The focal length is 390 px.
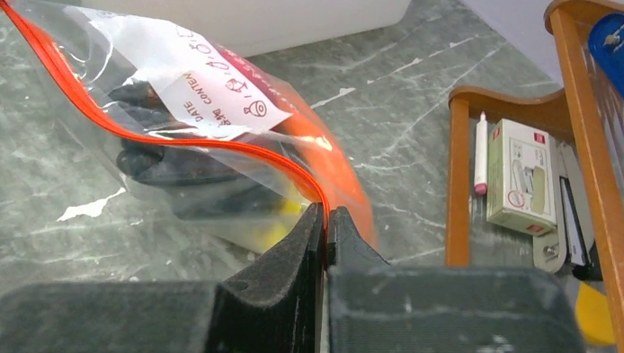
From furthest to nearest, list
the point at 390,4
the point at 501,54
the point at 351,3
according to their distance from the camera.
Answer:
the point at 501,54 → the point at 390,4 → the point at 351,3

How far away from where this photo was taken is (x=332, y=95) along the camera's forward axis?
0.461 m

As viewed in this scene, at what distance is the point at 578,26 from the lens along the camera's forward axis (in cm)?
32.1

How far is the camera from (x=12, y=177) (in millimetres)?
369

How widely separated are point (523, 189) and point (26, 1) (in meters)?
0.395

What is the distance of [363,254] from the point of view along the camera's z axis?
92 mm

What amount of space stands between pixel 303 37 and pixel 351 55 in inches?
2.67

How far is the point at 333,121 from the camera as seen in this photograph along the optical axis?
1.450 ft

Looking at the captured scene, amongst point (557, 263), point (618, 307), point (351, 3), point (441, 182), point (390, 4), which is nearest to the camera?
point (618, 307)

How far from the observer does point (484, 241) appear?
0.377 m

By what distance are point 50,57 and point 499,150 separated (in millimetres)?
369

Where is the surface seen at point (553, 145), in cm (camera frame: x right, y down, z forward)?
(25.5, -3.2, 38.9)

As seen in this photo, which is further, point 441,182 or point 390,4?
point 390,4

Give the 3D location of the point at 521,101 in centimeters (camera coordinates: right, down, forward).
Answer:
(24.3, -8.8, 43.2)

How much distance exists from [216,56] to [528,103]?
1.182 ft

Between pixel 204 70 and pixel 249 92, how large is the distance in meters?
0.029

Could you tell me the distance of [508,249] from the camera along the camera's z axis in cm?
37.4

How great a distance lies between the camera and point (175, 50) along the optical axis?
0.234m

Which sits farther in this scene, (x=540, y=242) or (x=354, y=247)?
(x=540, y=242)

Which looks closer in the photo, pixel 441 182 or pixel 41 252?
pixel 41 252

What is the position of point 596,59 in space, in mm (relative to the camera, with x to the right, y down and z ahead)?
(241, -99, 307)

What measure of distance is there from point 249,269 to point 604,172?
0.258 metres

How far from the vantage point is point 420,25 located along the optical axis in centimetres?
55.2
